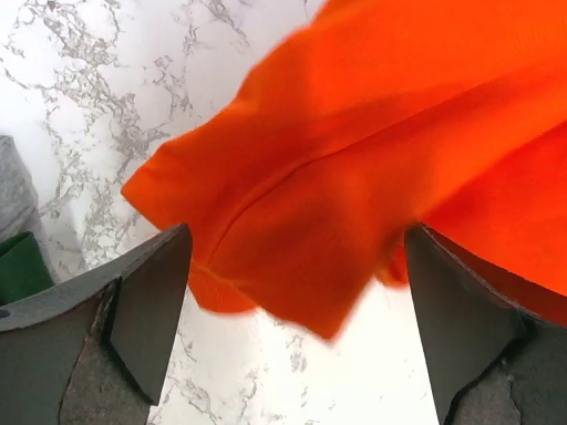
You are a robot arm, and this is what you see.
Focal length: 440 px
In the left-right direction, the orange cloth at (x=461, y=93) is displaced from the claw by 5.3 cm to the right.
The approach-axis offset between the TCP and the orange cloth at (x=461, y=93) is 3.0 cm.
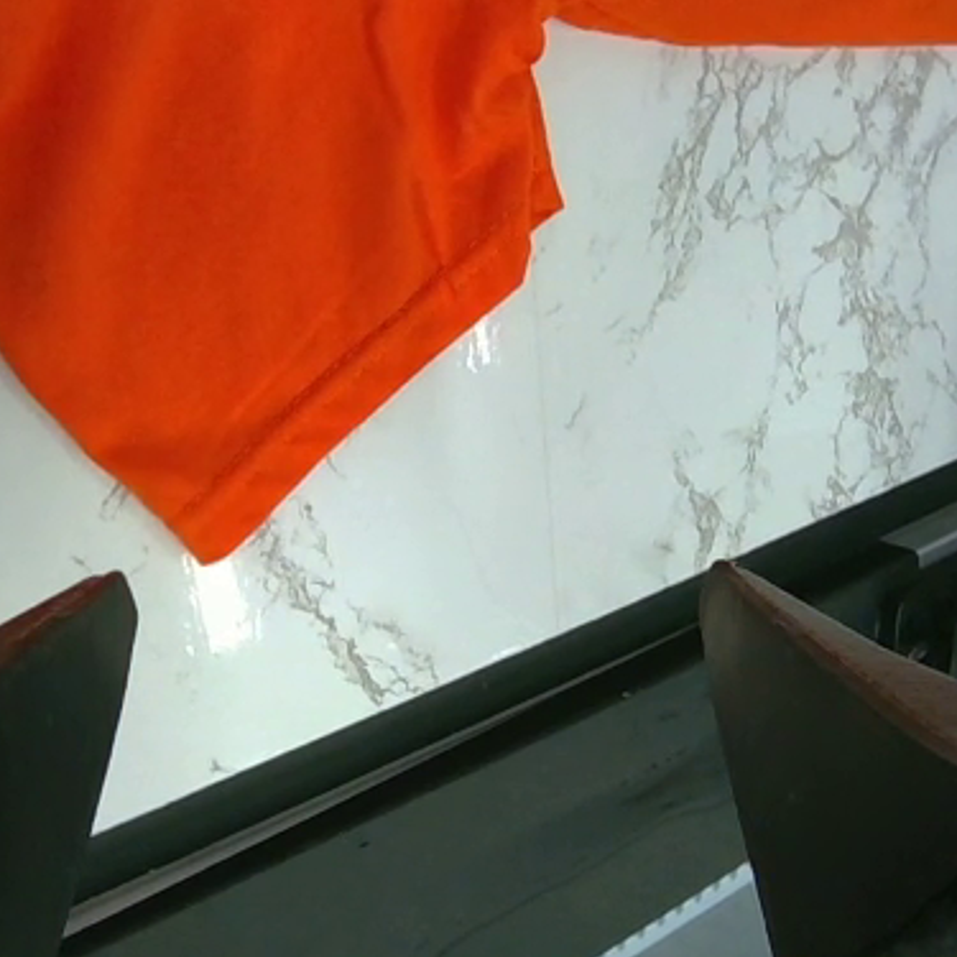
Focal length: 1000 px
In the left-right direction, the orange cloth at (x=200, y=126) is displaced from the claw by 5.1 cm to the left.
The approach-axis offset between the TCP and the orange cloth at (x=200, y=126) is 13.5 cm.
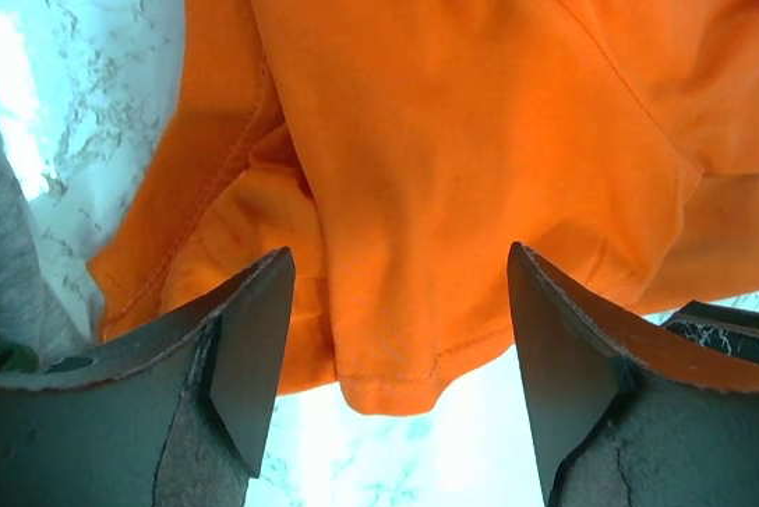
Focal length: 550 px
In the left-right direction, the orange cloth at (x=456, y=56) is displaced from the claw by 1.8 cm to the right.
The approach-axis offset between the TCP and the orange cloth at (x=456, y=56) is 5.8 cm.
